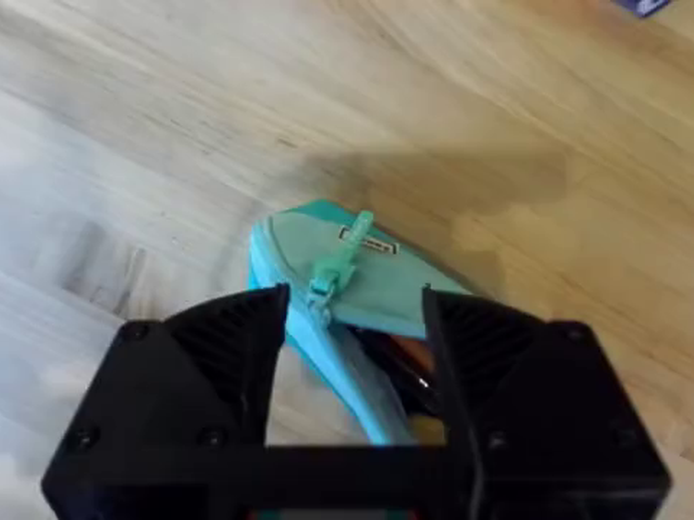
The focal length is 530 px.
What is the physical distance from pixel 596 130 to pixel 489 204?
0.260ft

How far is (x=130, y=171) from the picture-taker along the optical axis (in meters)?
0.33

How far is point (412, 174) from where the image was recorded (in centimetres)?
32.5

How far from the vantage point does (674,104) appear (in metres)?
0.32

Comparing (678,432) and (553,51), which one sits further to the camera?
(678,432)

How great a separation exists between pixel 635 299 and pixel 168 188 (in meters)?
0.30

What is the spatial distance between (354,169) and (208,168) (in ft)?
0.29

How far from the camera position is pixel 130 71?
31.9cm

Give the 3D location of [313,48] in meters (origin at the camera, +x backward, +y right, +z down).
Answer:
(-0.318, -0.020, -0.128)

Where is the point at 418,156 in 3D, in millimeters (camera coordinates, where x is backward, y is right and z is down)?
(-324, 44, -64)

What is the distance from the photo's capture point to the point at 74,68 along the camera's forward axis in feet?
1.05

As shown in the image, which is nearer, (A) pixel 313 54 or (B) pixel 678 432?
(A) pixel 313 54

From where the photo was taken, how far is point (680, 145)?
0.32 m

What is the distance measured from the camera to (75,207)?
1.071 feet

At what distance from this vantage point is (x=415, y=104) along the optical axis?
32.1 centimetres

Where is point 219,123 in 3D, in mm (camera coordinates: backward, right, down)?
(-322, -78, -83)

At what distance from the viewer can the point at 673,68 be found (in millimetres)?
320

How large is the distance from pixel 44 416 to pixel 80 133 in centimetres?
18.0

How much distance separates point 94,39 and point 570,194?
0.30 meters

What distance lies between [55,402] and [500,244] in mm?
298
